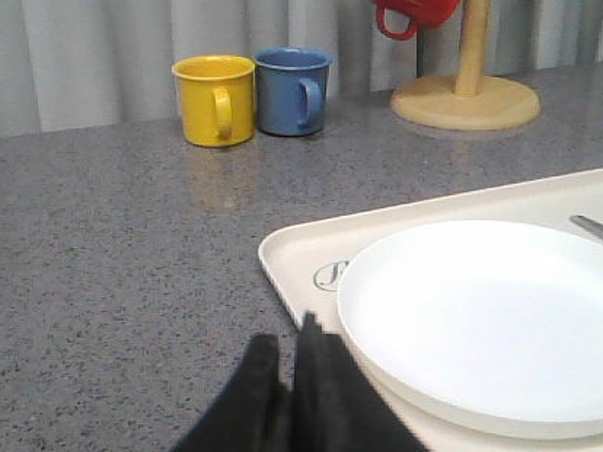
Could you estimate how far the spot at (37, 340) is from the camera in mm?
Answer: roughly 402 millimeters
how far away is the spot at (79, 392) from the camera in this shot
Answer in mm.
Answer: roughly 361 millimeters
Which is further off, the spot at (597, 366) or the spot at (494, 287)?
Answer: the spot at (494, 287)
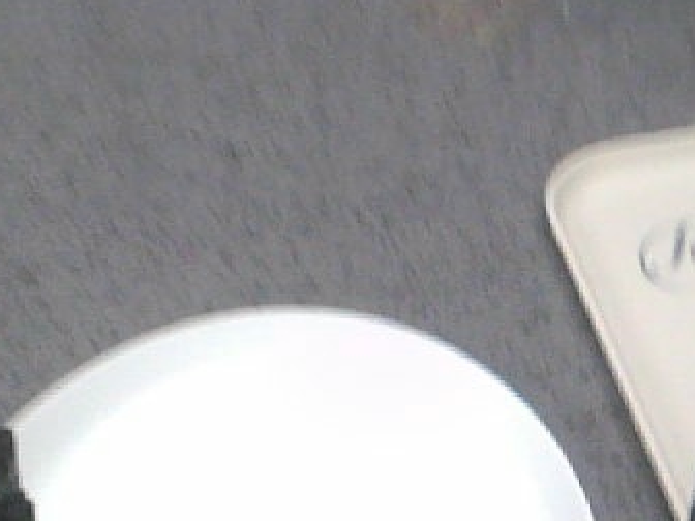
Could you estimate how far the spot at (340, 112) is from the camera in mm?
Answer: roughly 433 millimeters
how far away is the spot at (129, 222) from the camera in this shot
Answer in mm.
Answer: roughly 396 millimeters
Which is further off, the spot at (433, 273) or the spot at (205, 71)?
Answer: the spot at (205, 71)
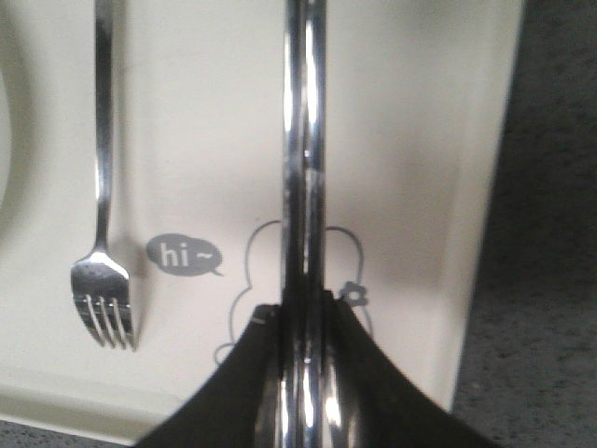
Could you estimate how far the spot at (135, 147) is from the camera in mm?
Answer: roughly 184 millimeters
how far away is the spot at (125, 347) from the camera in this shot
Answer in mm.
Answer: roughly 203 millimeters
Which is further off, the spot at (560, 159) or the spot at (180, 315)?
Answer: the spot at (180, 315)
